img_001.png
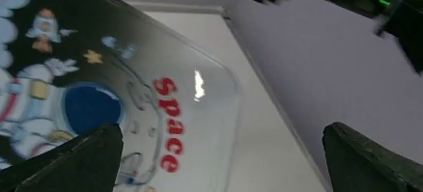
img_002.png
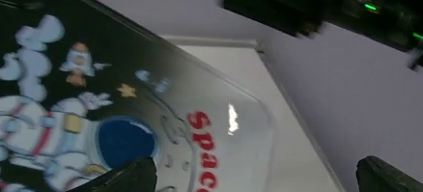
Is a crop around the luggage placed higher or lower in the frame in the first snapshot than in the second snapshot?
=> higher
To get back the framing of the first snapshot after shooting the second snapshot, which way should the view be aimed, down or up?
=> down
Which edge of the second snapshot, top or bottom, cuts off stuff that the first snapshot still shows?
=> bottom
